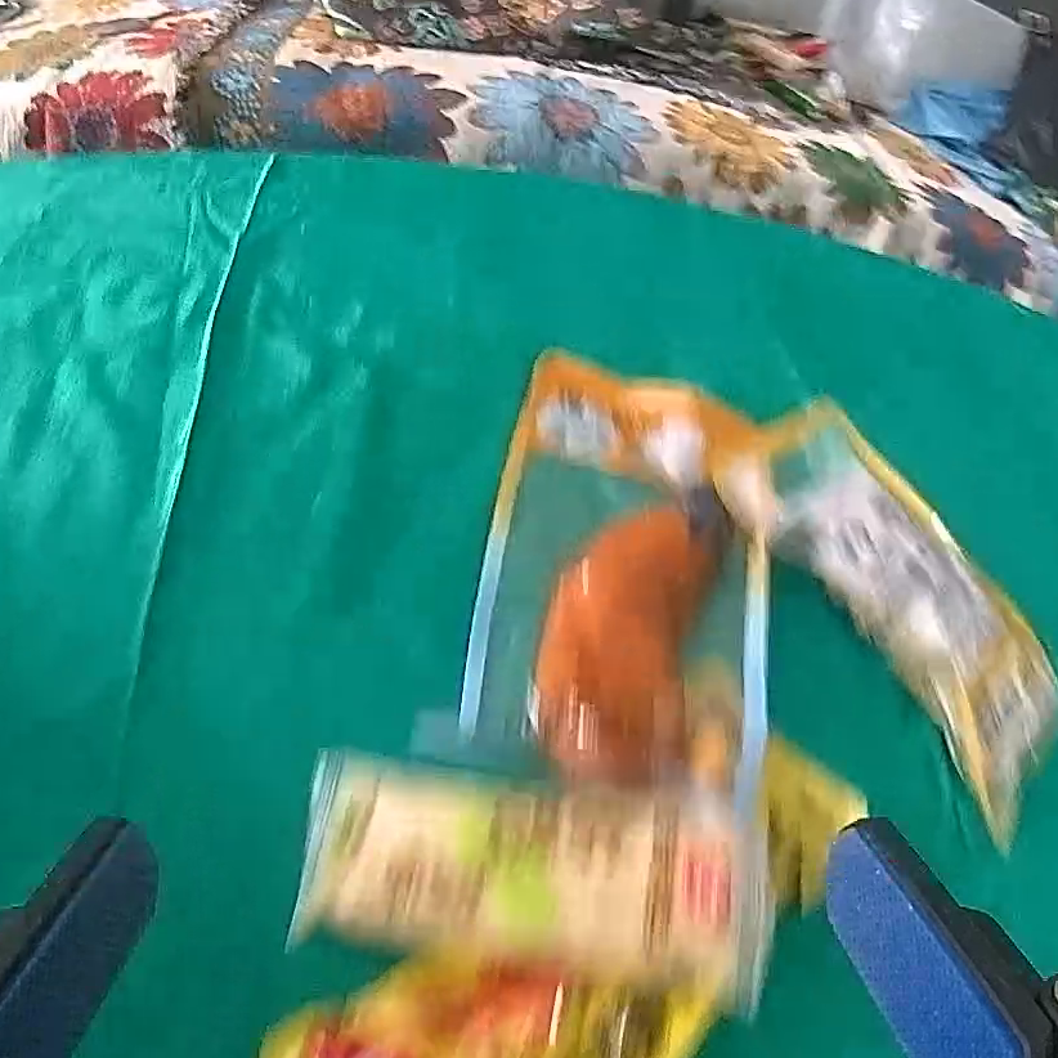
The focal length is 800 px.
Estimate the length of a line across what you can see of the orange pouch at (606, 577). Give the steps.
Physical size ≈ 8.6 cm
Edges: (484, 551), (766, 611)
Size in pixels = sqrt((766 - 484)^2 + (611 - 551)^2) = 288 px
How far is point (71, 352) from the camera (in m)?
0.25
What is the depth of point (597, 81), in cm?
65.4
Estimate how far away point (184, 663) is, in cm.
19.5
